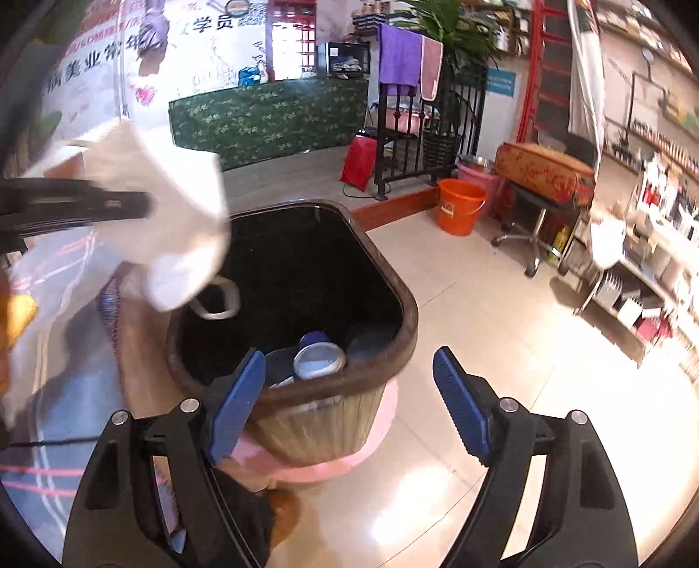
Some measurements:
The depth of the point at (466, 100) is 155 centimetres.
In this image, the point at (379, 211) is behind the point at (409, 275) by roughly 28 centimetres.
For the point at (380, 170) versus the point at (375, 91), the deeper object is the point at (375, 91).
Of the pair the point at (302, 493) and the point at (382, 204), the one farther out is the point at (382, 204).
